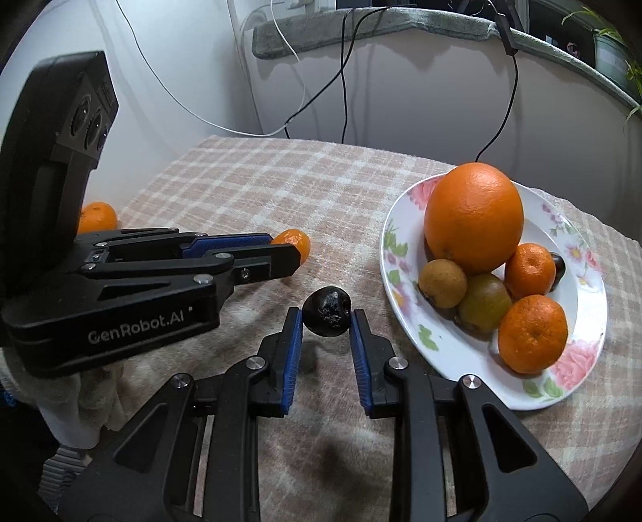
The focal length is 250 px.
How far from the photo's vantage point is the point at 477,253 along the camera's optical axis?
0.367 ft

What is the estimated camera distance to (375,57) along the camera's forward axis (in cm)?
30.2

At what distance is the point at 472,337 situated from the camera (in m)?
0.118

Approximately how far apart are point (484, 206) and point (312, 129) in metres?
0.447

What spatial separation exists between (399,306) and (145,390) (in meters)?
0.171

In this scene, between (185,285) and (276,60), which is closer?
(185,285)

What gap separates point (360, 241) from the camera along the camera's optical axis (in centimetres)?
18.4

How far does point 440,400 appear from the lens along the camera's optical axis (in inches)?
2.49

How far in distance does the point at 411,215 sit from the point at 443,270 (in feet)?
0.179

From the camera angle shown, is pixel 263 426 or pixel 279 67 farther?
pixel 279 67

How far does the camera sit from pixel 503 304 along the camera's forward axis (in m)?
0.102

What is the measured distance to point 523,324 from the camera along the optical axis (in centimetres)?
8.1

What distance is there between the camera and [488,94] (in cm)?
25.8

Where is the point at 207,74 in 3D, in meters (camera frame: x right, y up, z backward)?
(-0.219, 0.339, -0.339)

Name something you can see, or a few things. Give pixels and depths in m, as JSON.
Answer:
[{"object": "plate", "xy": [453, 345], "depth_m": 0.104}, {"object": "dark fruit", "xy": [326, 317], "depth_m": 0.114}]

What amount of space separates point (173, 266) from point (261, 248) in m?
0.048

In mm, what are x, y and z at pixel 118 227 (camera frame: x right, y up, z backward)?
(-286, 37, -256)
